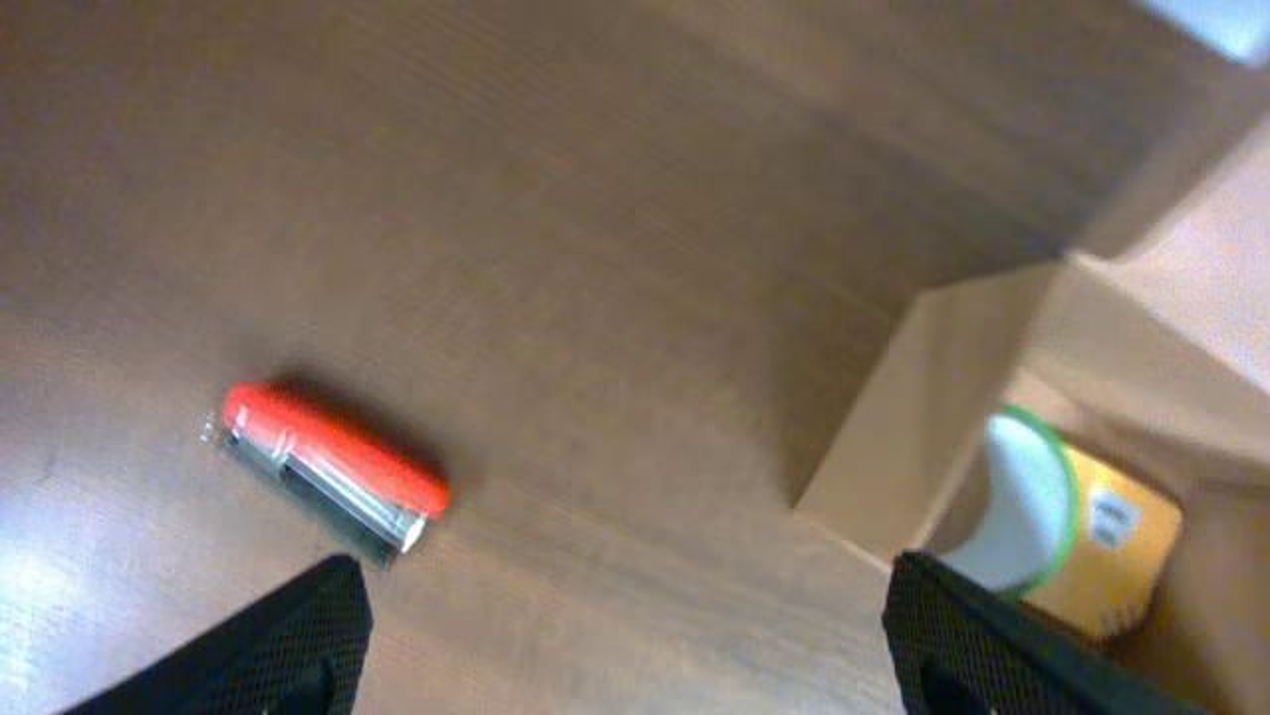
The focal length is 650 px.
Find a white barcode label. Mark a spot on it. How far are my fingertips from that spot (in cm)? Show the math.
Where the fingertips would meet: pixel (630, 587), depth ≈ 9.5 cm
White barcode label: pixel (1114, 513), depth ≈ 32.3 cm
Forward = object depth - fingertip depth = 32.3 - 9.5 = 22.8 cm
Right of the fingertips ≈ 24.3 cm
Down from the fingertips ≈ 4.5 cm
Total distance = √(forward² + right² + down²) = √(22.8² + 24.3² + 4.5²) = 33.6 cm
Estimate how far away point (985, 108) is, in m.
0.346
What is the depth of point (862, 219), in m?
0.335
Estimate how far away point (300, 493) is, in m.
0.286
